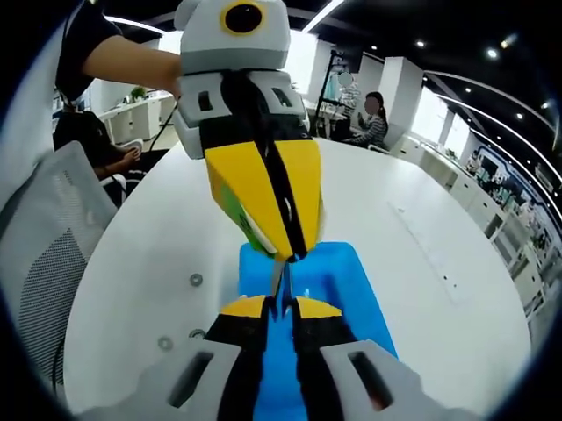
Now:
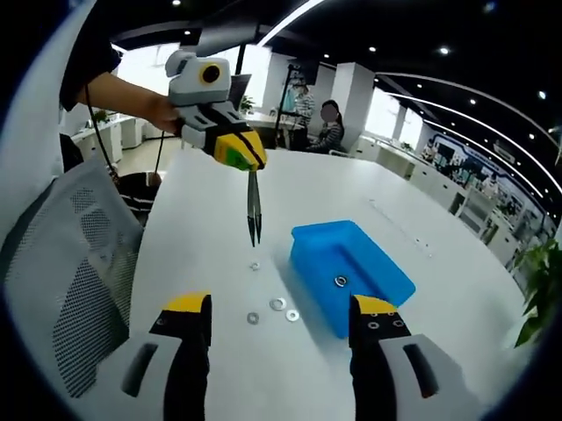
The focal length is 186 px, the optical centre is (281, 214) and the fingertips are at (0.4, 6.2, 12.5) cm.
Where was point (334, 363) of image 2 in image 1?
out of view
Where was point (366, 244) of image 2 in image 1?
[358, 277]
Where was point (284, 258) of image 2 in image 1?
[235, 276]
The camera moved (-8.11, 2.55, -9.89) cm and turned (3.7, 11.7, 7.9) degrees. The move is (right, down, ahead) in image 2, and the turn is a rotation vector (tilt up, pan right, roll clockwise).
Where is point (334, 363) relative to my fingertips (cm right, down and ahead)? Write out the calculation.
Same point in image 1: out of view, so can't triangulate
Estimated depth: about 14.9 cm
Right of the camera: about 5.7 cm
Down from the camera: about 16.4 cm
Offset = (right, down, depth) - fingertips = (5.7, 16.4, 14.9) - (0.4, 6.2, 12.5) = (5.3, 10.2, 2.4) cm
Would closing now pinch that exact spot? no
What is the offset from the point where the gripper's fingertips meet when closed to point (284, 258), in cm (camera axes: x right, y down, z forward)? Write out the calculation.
Same point in image 1: (235, 276)
Lens distortion: small
With the camera's turn undone = (235, 276) rotated by (-3.7, -11.7, -7.9) degrees = (201, 304)
Parallax in x = 201 - 284 = -83 px
Pixels from centre = 201 - 281 = -80 px
Depth = (focal length * move right - pixels from centre * move ahead) / parallax = (186 * (-8.11) - (-80) * (-9.89)) / (-83) = (-1508.46 - 791.2) / (-83) = -2299.66 / (-83) = 27.7 cm
Right of the camera: about 0.3 cm
Down from the camera: about 6.7 cm
Offset = (right, down, depth) - fingertips = (0.3, 6.7, 27.7) - (0.4, 6.2, 12.5) = (-0.1, 0.5, 15.2) cm
Would closing now pinch that exact spot? no
